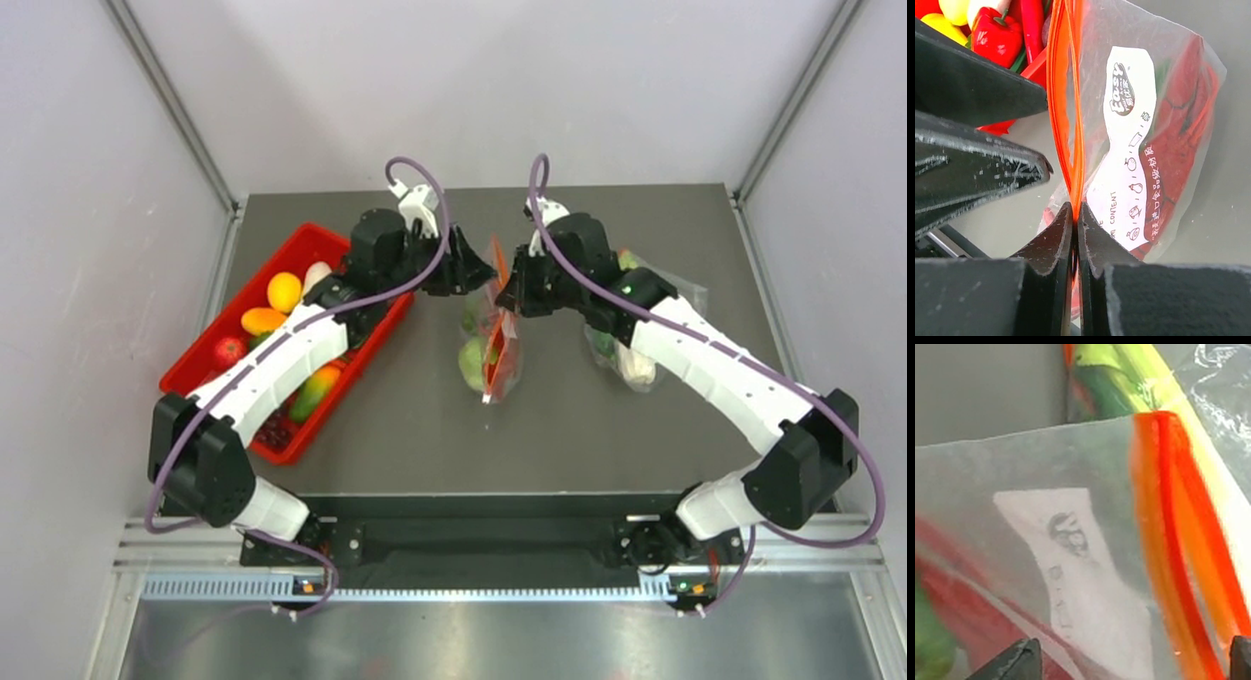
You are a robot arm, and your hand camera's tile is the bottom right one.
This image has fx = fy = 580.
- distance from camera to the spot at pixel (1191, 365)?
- 458 mm
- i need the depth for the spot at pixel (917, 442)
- 410 mm
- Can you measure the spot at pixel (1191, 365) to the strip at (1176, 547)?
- 329 mm
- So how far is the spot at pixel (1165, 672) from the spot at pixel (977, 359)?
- 349 mm
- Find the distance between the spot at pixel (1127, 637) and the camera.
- 171 mm
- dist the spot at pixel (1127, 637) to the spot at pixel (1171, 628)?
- 16 mm
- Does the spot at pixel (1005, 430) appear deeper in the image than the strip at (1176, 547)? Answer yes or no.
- yes
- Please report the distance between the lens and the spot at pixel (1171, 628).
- 162 mm
